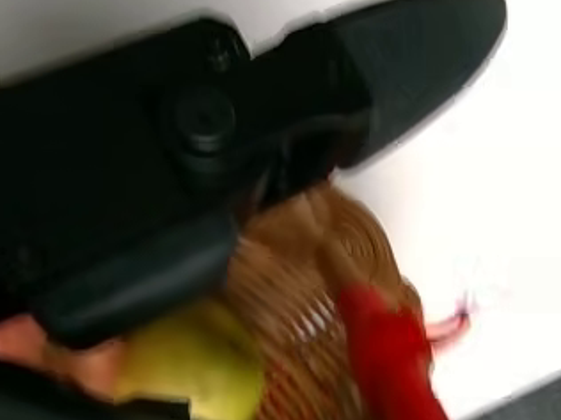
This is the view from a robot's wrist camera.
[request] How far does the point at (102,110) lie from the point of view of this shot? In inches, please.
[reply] 3.3 inches from the camera.
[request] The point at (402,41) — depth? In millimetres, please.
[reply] Its depth is about 100 millimetres.
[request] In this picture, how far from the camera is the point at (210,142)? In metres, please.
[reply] It's 0.081 metres away.
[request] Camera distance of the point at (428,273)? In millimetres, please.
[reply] It's 310 millimetres away.
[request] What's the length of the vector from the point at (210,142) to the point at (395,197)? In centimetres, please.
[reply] My estimate is 20.6 centimetres.
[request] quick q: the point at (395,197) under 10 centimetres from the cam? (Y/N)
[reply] N
